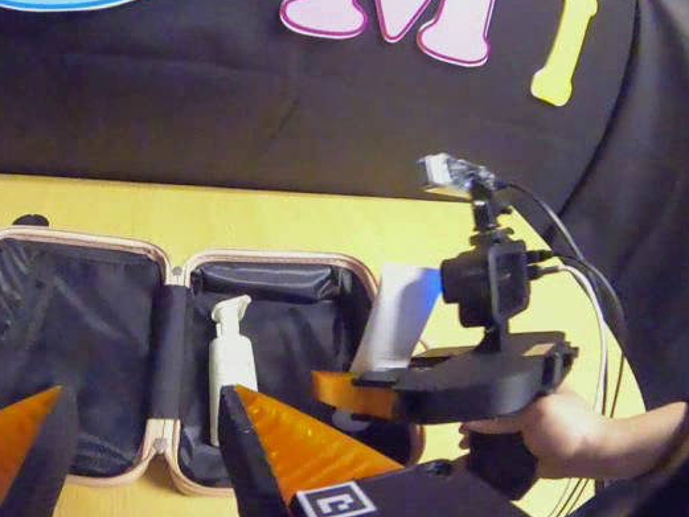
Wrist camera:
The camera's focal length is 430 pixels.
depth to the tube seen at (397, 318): 35.3 cm
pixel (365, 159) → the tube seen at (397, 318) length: 42.5 cm
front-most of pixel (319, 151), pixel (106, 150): pixel (106, 150)
